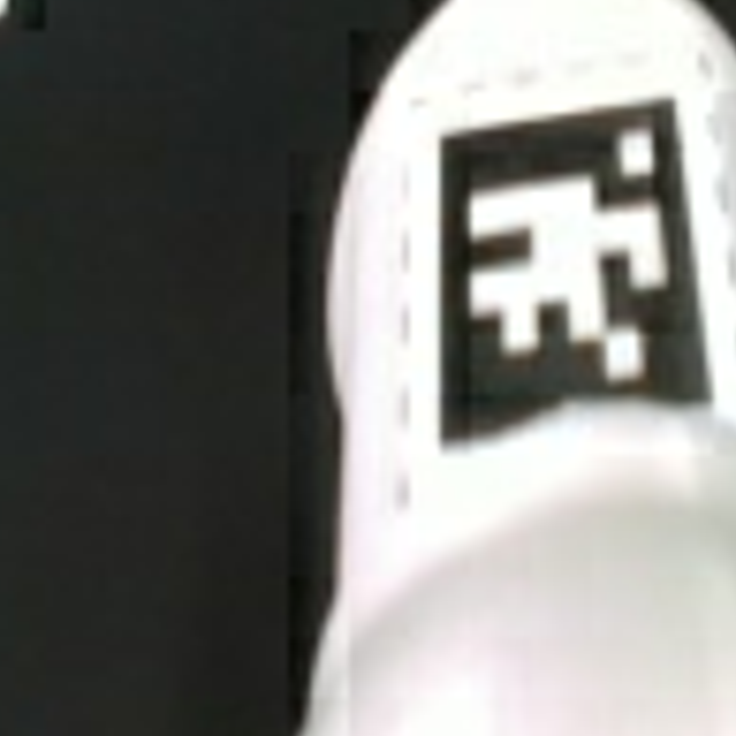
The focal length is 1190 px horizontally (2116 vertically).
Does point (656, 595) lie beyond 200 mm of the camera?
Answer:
nope
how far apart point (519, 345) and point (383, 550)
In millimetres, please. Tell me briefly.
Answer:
13 mm or so.
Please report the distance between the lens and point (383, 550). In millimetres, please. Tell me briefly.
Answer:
Around 82 mm.
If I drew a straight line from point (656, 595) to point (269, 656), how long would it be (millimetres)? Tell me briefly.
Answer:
Looks like 68 mm.
